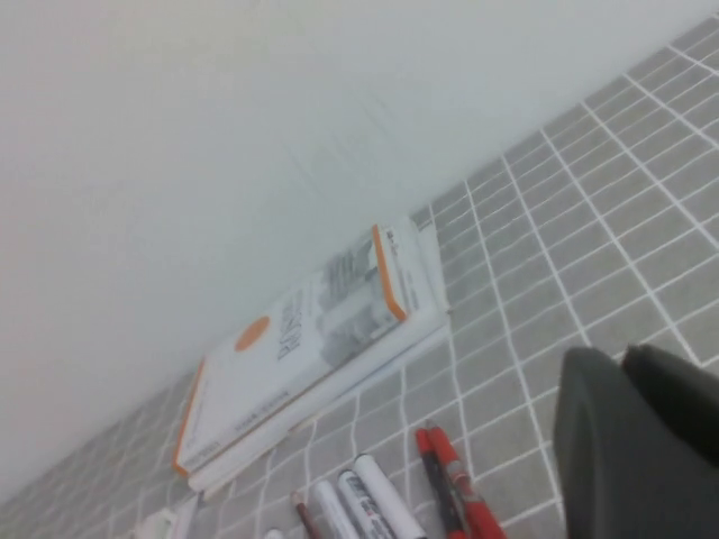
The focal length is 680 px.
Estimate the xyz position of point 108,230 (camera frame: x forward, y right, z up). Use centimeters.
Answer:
(78.7, -27.9, 5.4)

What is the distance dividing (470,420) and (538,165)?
1.045 feet

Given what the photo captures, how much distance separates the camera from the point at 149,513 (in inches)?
26.29

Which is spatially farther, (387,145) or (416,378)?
(387,145)

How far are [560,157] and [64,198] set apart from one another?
1.753 ft

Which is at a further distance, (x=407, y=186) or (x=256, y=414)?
(x=407, y=186)

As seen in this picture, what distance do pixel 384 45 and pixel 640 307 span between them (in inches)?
15.78

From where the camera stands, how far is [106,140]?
2.420 ft

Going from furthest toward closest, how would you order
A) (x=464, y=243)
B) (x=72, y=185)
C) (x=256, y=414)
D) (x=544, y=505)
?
1. (x=72, y=185)
2. (x=464, y=243)
3. (x=256, y=414)
4. (x=544, y=505)

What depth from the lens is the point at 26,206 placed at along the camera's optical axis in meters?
0.772

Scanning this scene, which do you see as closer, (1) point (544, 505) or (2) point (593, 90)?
(1) point (544, 505)

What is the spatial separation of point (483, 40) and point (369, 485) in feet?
1.533

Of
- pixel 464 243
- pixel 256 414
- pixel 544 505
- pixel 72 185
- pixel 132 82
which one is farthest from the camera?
pixel 72 185

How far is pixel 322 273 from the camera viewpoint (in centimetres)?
73.8

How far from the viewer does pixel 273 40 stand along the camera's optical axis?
27.23 inches

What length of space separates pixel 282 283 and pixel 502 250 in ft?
1.035

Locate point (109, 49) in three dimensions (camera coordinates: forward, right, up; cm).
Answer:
(69.4, -24.4, 23.1)

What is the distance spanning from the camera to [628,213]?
506 millimetres

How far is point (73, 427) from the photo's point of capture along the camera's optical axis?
921mm

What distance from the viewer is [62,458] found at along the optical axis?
96.7cm

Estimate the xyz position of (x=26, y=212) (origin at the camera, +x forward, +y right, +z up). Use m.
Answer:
(0.776, -0.367, 0.073)

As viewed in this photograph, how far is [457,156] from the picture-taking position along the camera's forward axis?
752 mm

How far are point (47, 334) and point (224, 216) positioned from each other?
0.923ft
